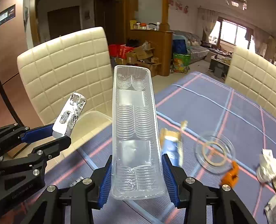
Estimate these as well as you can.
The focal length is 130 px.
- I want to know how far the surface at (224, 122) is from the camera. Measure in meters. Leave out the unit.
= 0.26
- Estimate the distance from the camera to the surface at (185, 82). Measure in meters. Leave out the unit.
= 0.40
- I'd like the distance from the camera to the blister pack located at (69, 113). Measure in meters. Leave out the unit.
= 0.16
